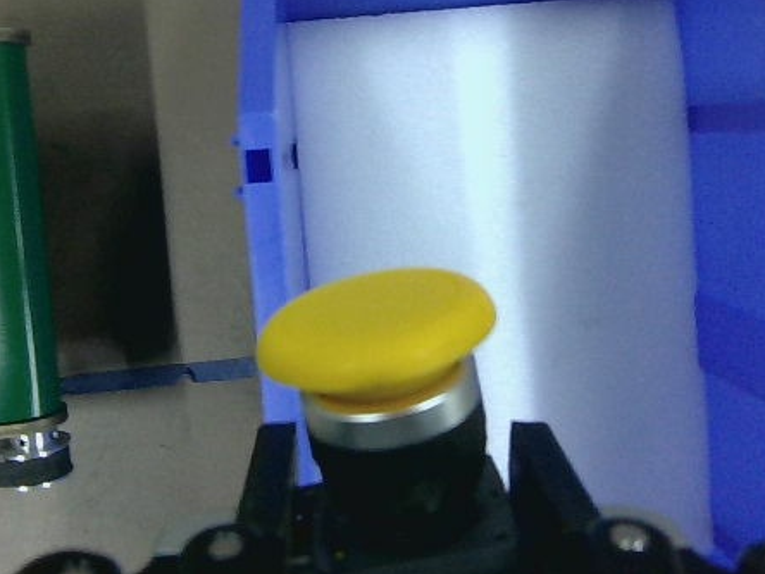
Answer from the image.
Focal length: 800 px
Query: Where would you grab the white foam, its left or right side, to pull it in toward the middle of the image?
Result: left
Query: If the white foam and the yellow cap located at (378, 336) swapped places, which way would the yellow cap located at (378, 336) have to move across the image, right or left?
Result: right
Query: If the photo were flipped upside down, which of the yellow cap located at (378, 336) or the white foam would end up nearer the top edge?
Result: the yellow cap
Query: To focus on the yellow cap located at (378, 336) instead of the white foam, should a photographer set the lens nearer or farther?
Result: nearer
